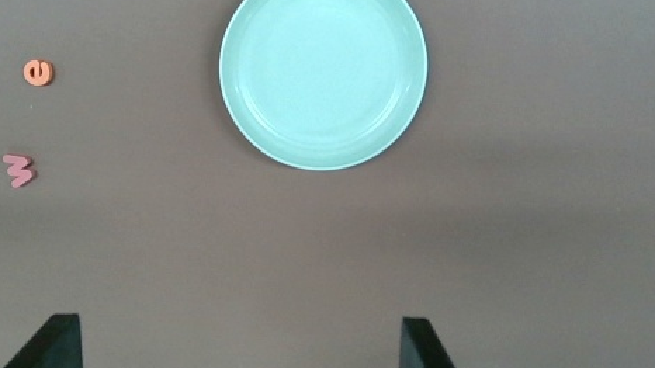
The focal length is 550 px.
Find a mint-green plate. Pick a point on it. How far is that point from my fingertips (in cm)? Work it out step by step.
Where the fingertips would meet: pixel (246, 330), depth ≈ 16.4 cm
Mint-green plate: pixel (323, 68), depth ≈ 53.7 cm
Forward = object depth − fingertip depth = 53.7 − 16.4 = 37.3 cm
Right of the fingertips ≈ 5.2 cm
Down from the fingertips ≈ -12.4 cm
Total distance = √(forward² + right² + down²) = √(37.3² + 5.2² + (-12.4)²) = 39.6 cm
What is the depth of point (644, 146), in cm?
56.3
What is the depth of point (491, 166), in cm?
56.4
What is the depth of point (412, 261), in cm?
58.6
